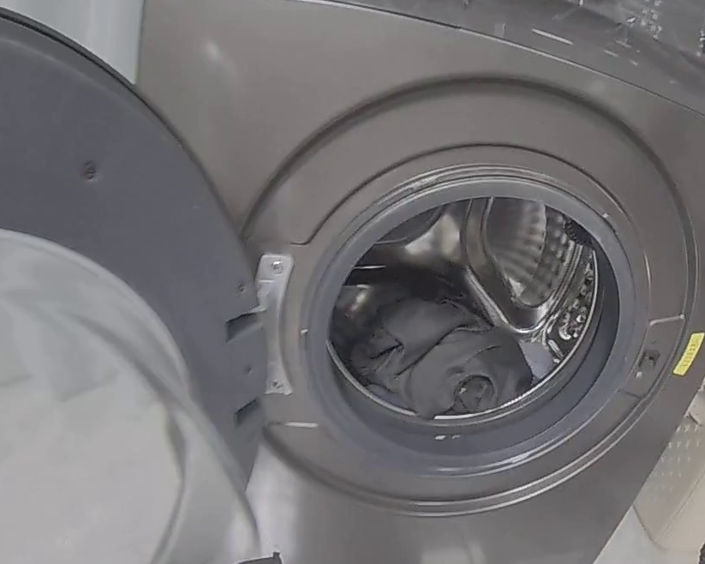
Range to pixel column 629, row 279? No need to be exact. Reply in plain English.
The depth is 35 cm.
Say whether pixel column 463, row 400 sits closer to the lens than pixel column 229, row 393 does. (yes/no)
No.
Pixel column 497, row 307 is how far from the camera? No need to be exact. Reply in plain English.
69 cm.
